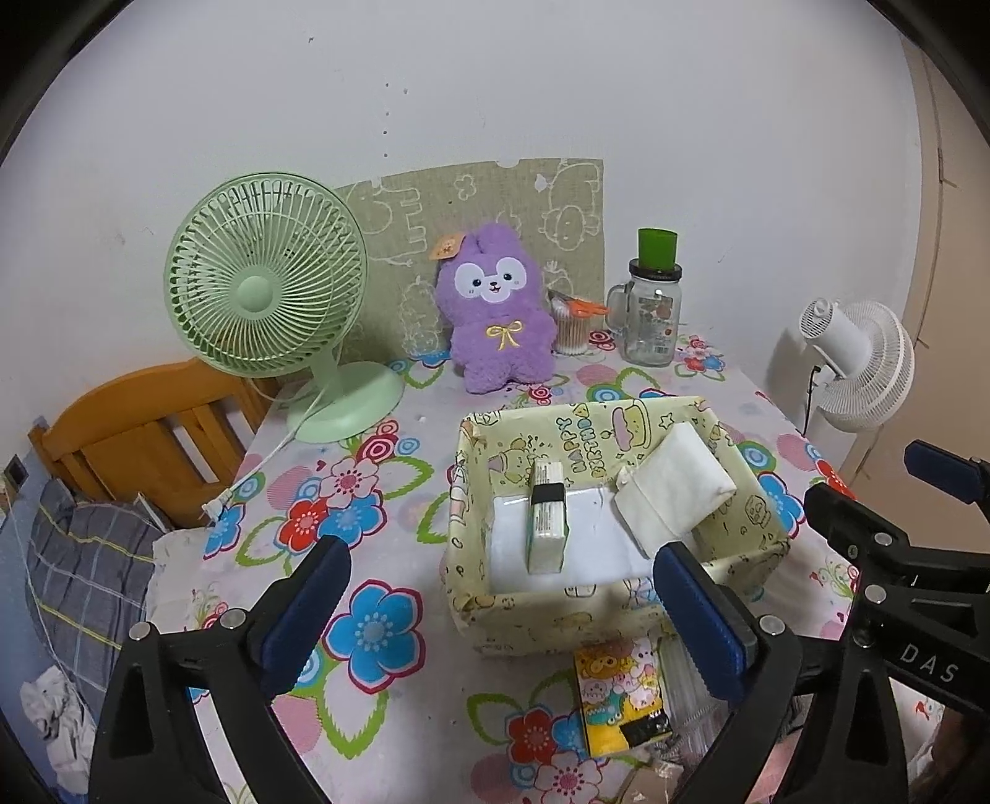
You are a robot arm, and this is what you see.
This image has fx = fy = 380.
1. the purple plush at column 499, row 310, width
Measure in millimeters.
133 millimeters
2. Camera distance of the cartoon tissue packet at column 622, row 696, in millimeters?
177 millimeters
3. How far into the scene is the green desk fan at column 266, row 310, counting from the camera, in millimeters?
284 millimeters
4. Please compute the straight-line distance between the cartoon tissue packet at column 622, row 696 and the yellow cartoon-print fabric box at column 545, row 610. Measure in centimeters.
9.1 centimeters
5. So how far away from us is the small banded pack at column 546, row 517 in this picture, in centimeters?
24.9 centimeters
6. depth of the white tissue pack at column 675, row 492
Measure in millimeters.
246 millimeters
